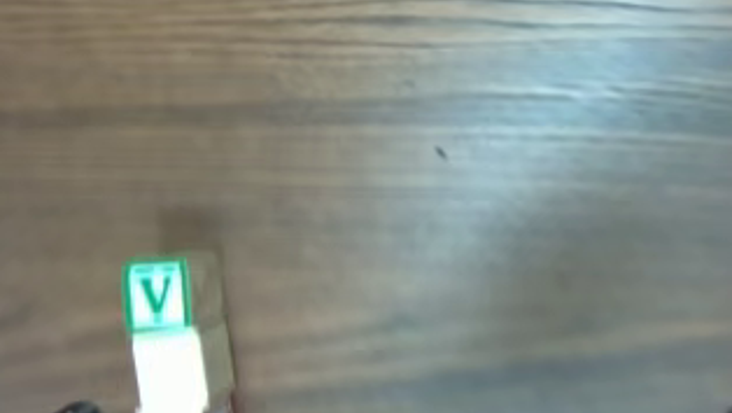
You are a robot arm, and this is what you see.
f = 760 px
**Question:** Please determine how far apart the spot at 250,43 and the spot at 169,15 are. [cm] Round it. Just the number.
**Answer:** 4

**Question:** What distance separates the spot at 672,267 from the spot at 322,292? [cm] Round it. Just the number.
**Answer:** 14

**Question:** How far away from the viewer does the spot at 169,15 sit? [cm] Round it. Just the number.
**Answer:** 34

**Question:** At what distance from the camera does the spot at 322,292 appear? [cm] Round it. Just the number.
**Answer:** 33

**Question:** Give the depth of the spot at 684,64 relative to the camera. [cm] Round it. Just the number.
**Answer:** 28

**Question:** What's the camera's distance to the spot at 250,43? [cm] Round it. Just the number.
**Answer:** 33

**Question:** What's the camera depth reading for the spot at 672,267? [cm] Round it. Just the number.
**Answer:** 29

